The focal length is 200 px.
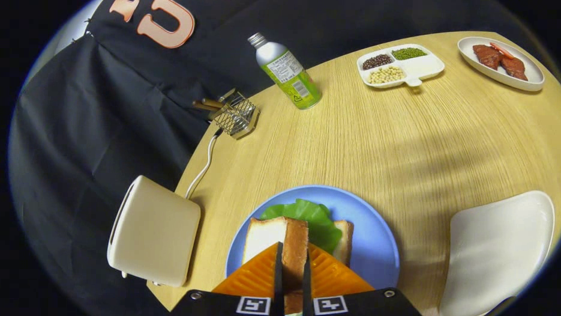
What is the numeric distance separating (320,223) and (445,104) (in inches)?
9.85

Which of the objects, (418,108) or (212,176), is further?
(212,176)

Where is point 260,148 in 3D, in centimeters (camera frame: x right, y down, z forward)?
(-4.3, -2.3, 41.3)

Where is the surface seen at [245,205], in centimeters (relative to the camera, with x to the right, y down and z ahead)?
(-6.1, 9.3, 32.6)

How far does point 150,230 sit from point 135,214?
41mm

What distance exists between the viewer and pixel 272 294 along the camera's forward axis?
7.3 centimetres

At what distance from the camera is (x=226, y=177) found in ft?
1.408

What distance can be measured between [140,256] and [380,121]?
461 mm

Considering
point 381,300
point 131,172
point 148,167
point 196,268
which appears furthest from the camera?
point 148,167

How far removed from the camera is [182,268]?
28.1 cm

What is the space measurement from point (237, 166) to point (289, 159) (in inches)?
5.81

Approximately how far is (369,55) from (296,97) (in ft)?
0.705

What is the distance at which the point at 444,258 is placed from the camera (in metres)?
0.105

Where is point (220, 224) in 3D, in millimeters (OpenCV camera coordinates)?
(-114, 141, 335)

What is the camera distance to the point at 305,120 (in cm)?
37.7

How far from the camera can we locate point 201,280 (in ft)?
0.873

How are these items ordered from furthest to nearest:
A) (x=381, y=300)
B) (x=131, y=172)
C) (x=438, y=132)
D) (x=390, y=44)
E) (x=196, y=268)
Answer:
(x=131, y=172)
(x=390, y=44)
(x=196, y=268)
(x=438, y=132)
(x=381, y=300)

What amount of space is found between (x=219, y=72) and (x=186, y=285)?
860 mm

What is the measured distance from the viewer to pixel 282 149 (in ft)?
1.183

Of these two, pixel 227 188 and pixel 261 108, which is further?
pixel 261 108

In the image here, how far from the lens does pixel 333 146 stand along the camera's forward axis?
0.940ft

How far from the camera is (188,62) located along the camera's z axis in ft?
2.357

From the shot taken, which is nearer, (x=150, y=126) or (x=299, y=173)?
(x=299, y=173)
